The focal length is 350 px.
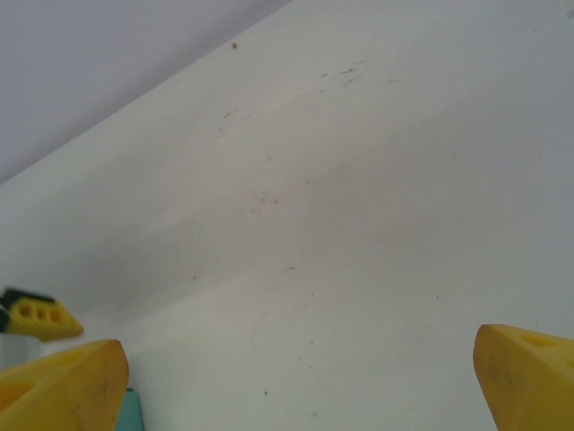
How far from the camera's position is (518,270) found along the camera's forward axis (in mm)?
222

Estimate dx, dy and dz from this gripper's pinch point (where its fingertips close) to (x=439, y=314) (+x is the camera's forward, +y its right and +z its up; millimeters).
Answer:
(138, 99, -30)

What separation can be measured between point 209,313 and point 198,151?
19.3 cm

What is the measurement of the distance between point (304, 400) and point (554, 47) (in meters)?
0.331

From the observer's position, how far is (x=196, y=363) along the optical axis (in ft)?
0.965

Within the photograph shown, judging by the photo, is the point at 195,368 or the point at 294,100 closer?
the point at 195,368

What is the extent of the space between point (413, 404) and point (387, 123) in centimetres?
22.2

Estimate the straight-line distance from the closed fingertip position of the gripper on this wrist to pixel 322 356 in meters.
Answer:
0.174

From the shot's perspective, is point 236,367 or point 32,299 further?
point 236,367

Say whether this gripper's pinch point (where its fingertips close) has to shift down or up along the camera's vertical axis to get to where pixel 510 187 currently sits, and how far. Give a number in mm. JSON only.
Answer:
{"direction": "up", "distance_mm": 55}

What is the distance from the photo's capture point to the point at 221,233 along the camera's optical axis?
13.44 inches

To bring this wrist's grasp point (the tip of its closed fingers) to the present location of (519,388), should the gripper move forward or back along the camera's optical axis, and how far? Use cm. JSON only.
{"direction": "back", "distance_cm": 1.8}

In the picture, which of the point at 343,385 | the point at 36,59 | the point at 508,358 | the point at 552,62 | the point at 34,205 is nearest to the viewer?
the point at 508,358

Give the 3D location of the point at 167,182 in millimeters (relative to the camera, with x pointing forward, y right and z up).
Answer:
(409, -142, 38)

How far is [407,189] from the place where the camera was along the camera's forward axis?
0.278 m

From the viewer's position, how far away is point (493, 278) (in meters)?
0.227

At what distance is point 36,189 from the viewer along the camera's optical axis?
0.537 meters

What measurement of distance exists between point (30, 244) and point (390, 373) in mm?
498

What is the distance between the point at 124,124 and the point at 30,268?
231 mm

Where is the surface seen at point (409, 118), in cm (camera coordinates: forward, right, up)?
(30.4, 10.5, 8.4)

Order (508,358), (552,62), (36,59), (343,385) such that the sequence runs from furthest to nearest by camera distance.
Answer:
(36,59) → (552,62) → (343,385) → (508,358)

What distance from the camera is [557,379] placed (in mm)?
65

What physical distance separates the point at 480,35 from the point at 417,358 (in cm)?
28.0

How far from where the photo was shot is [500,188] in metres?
0.248

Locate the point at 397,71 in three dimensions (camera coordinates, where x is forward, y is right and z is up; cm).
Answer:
(33.1, 10.4, 13.6)

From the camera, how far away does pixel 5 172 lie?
57.9 centimetres

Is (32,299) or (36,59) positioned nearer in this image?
(32,299)
